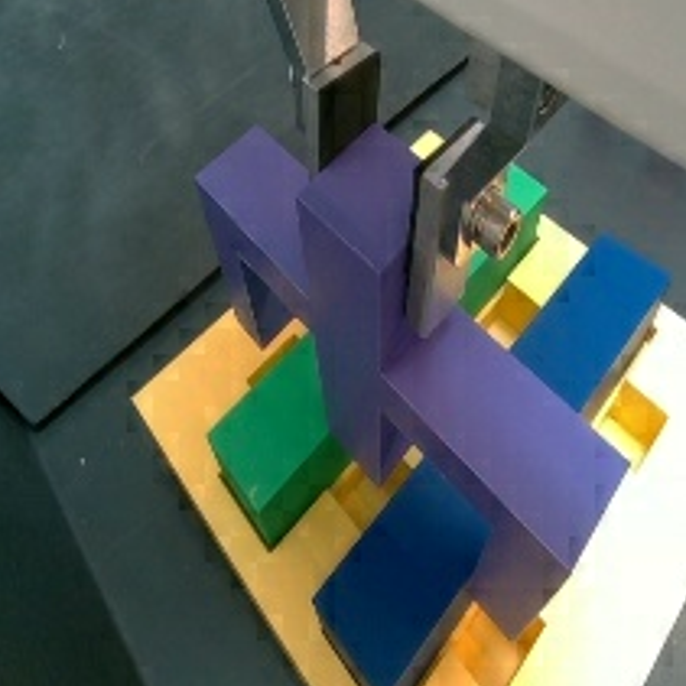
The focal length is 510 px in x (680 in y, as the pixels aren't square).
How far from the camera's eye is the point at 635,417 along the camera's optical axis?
0.253 metres

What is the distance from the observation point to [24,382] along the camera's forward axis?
1.016 ft

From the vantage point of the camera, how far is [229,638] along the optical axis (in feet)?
0.831

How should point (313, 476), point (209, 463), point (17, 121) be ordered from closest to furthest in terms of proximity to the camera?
1. point (313, 476)
2. point (209, 463)
3. point (17, 121)

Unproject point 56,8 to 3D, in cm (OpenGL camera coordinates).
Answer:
(-17.5, 15.4, -31.5)

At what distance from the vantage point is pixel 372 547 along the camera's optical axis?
18.9 cm

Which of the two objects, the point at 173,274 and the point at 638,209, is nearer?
the point at 173,274

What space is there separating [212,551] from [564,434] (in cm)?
20.2

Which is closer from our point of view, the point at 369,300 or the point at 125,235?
the point at 369,300

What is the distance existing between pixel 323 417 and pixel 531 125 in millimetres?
136

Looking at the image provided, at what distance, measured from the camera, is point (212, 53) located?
0.360 m

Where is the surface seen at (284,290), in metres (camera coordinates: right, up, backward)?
(-0.020, 0.013, -0.176)

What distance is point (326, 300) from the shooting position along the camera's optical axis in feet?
0.493

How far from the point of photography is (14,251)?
1.006 ft

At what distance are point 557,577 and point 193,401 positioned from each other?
0.608 feet

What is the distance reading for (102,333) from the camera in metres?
0.330

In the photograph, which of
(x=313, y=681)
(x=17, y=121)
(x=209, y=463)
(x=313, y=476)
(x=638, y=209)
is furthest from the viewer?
(x=638, y=209)

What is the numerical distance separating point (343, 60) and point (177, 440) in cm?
16.7

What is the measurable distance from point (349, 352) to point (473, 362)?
0.122ft

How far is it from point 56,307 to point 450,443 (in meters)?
0.276

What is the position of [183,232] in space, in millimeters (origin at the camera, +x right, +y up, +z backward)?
(-110, 57, -353)

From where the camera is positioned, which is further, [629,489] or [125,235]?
[125,235]

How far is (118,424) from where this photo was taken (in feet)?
1.044
